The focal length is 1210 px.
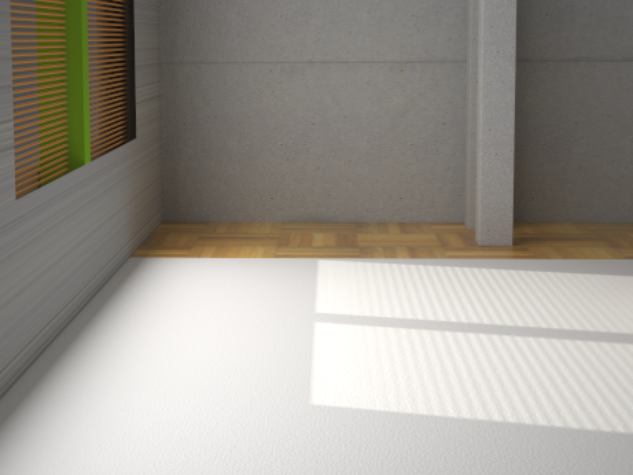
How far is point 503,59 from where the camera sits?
7.19 metres

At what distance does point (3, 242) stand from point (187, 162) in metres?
4.07

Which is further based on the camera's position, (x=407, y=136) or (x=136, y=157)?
(x=407, y=136)

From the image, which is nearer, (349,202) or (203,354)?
(203,354)

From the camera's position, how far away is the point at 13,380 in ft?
14.4

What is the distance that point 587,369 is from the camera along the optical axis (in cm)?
466

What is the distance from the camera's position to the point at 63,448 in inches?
147

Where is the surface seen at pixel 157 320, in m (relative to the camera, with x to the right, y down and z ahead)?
(-0.71, 0.37, 5.42)

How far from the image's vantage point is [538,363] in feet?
15.6

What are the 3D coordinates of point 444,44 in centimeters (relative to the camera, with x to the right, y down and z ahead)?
(85, -129, 812)

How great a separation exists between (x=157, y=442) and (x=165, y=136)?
184 inches

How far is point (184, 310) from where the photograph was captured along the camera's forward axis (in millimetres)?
5617

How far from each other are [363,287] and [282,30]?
261 centimetres

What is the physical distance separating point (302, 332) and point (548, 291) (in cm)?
148

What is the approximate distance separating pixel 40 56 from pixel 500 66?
288 centimetres

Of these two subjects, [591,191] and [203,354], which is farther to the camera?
[591,191]

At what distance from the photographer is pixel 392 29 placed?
8.11m

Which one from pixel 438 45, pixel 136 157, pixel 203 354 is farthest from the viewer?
pixel 438 45

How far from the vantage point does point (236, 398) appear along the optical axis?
14.0ft

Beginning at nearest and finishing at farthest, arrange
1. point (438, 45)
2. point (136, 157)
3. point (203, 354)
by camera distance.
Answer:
1. point (203, 354)
2. point (136, 157)
3. point (438, 45)

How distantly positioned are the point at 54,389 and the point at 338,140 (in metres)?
4.20

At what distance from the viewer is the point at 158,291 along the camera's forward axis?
19.8ft

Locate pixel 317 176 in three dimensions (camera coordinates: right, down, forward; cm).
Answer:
(1, -42, 828)
